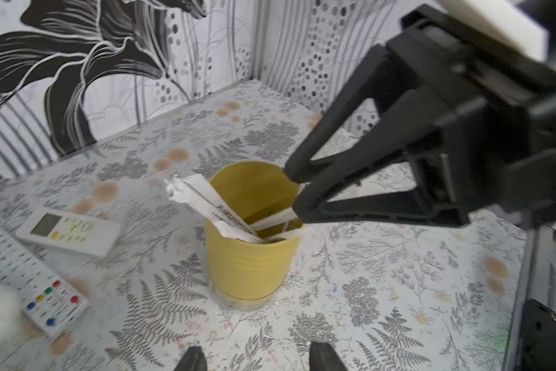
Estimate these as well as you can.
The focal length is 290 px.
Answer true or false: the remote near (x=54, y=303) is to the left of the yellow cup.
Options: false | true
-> true
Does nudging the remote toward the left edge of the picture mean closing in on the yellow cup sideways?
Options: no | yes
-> no
